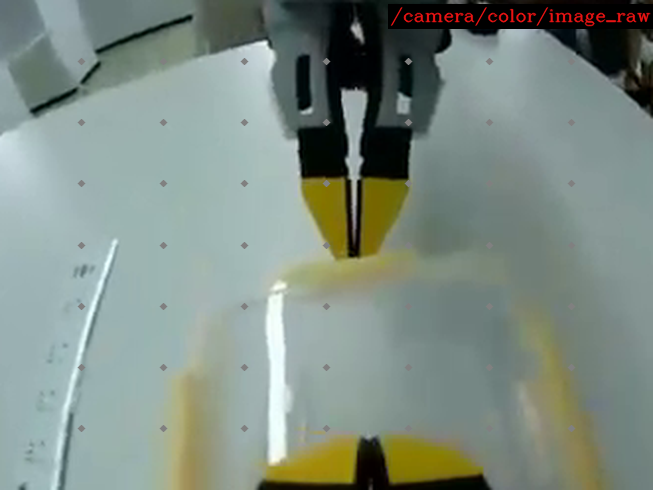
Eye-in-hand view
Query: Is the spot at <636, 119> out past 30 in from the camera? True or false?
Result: false
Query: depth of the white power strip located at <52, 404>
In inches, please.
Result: 9.6
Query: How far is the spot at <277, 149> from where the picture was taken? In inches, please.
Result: 16.0
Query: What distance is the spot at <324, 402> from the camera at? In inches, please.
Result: 8.8
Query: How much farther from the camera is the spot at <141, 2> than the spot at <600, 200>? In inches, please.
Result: 140.2
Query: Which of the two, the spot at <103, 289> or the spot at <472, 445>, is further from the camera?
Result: spot at <103, 289>
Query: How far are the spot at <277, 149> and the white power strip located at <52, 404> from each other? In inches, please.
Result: 12.2
